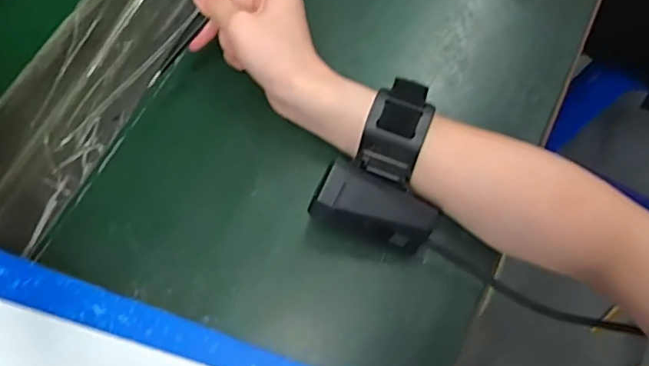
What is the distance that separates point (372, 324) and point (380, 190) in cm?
8.2

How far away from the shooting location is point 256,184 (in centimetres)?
33.9

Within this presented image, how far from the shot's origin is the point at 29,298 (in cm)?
30.3

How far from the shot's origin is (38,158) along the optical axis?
0.342 meters

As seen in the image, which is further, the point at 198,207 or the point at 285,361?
the point at 198,207

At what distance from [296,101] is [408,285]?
131mm

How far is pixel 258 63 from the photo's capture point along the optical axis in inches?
12.04

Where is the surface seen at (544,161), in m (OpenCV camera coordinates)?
(0.128, -0.013, 0.297)

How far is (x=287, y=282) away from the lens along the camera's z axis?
1.043 ft

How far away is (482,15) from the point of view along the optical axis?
0.389m

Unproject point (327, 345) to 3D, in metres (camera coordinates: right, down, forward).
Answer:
(0.002, 0.096, 0.303)

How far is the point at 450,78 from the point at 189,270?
22.3 cm

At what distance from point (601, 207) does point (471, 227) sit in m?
0.074

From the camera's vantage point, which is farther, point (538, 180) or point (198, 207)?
point (198, 207)

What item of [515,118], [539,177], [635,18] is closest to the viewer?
[539,177]

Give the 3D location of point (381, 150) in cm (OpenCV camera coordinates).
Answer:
(3.4, -1.9, 30.8)

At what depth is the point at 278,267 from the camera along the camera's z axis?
0.322 meters

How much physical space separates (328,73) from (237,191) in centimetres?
9.6

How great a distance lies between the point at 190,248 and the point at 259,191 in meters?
0.057

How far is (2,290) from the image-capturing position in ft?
0.998

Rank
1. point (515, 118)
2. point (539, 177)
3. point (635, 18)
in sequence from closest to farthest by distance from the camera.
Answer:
1. point (539, 177)
2. point (515, 118)
3. point (635, 18)

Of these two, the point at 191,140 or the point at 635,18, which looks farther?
the point at 635,18

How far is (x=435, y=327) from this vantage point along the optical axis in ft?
1.007
